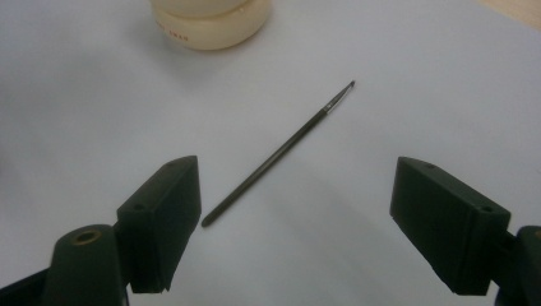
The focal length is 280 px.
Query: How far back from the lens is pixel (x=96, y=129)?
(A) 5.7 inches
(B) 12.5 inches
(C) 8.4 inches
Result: C
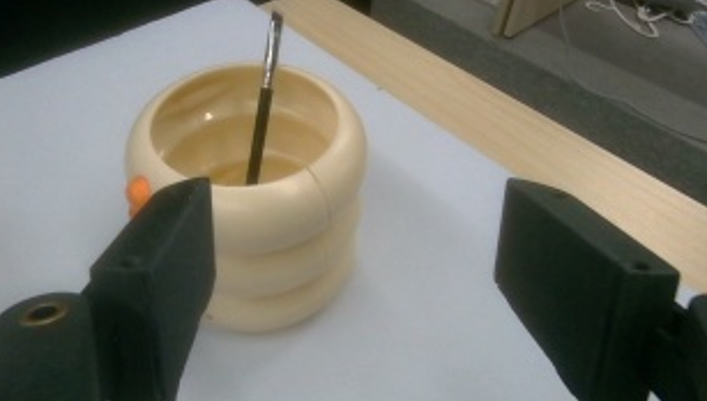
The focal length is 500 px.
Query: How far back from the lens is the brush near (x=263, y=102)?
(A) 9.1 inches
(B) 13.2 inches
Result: A
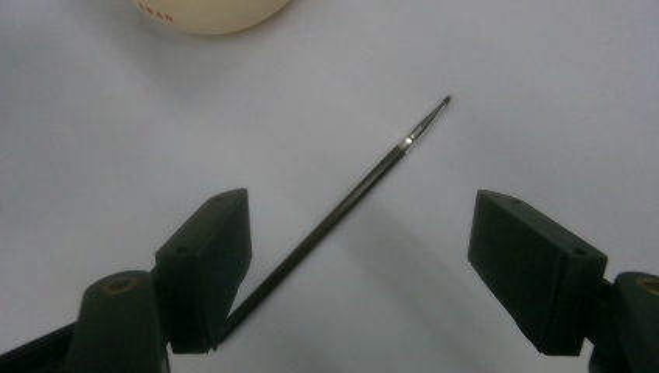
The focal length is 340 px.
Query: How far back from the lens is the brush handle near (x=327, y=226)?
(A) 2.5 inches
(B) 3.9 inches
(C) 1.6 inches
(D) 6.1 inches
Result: D
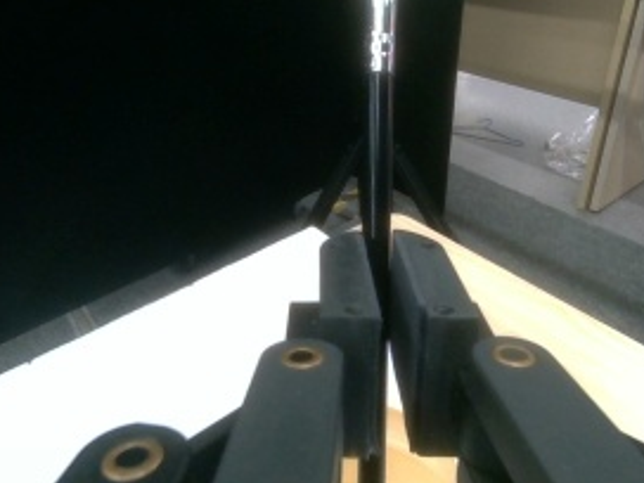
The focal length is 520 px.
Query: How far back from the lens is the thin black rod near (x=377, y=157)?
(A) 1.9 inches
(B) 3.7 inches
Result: B
